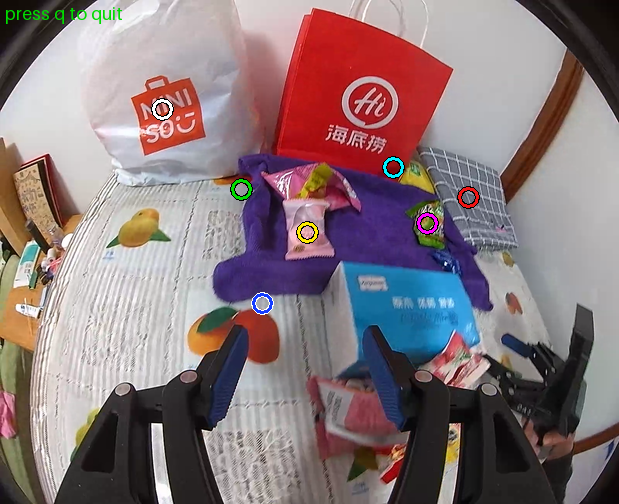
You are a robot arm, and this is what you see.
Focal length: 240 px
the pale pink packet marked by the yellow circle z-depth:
0.256 metres
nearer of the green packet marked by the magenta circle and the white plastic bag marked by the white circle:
the white plastic bag
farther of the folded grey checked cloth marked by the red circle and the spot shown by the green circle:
the folded grey checked cloth marked by the red circle
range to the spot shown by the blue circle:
0.222 metres
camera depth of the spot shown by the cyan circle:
0.361 metres
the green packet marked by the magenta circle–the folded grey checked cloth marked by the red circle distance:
0.221 metres
